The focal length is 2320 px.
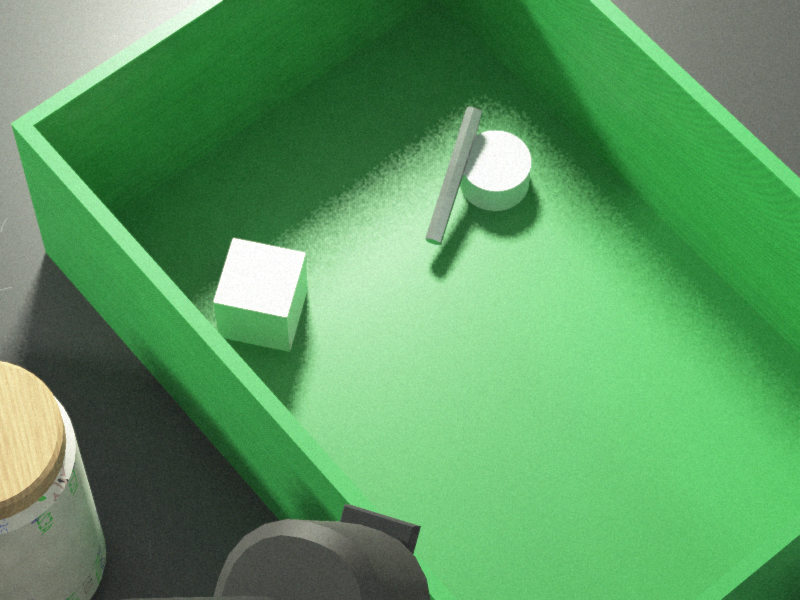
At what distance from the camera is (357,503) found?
0.984m

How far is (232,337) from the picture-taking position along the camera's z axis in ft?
3.774

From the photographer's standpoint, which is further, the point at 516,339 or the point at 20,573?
the point at 516,339

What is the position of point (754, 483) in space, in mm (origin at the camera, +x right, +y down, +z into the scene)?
(170, 88, 1116)

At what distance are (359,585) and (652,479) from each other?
499mm

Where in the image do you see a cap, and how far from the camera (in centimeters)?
[496,171], 117.6 centimeters

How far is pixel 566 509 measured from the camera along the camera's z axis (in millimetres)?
1110

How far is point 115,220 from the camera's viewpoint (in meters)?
1.050

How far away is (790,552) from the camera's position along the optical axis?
3.254 ft

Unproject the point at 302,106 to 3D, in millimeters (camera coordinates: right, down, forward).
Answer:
(-51, -102, 1219)

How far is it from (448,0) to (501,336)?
0.654 ft

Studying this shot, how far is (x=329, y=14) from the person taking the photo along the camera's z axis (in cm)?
118.7

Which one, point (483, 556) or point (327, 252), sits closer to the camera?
point (483, 556)

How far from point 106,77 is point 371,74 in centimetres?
18.7

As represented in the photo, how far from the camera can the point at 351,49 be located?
123.0cm

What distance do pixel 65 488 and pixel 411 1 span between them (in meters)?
0.378

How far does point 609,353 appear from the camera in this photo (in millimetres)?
1150

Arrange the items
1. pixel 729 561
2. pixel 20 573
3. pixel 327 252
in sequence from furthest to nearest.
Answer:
pixel 327 252, pixel 729 561, pixel 20 573
